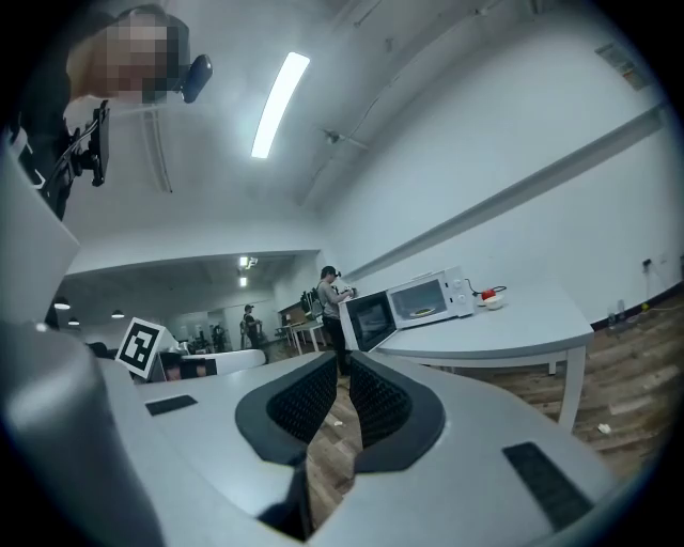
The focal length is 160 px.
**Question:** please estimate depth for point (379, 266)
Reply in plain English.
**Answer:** Depth: 7.7 ft.

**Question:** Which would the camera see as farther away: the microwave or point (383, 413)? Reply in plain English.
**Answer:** My answer is the microwave.

